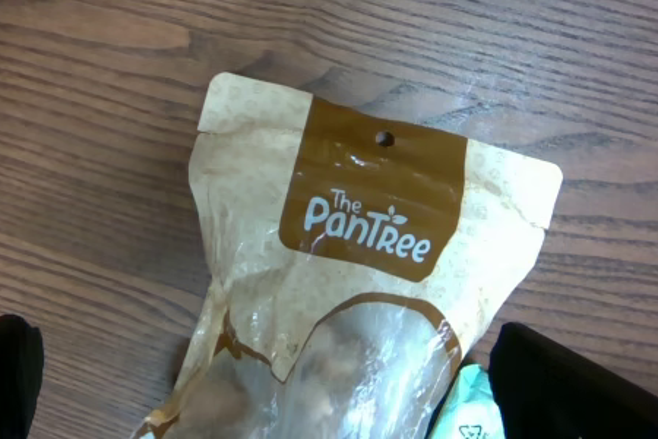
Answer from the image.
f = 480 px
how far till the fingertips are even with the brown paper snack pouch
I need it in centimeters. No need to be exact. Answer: 9 centimetres.
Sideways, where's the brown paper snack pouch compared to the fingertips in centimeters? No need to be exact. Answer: Right by 4 centimetres.
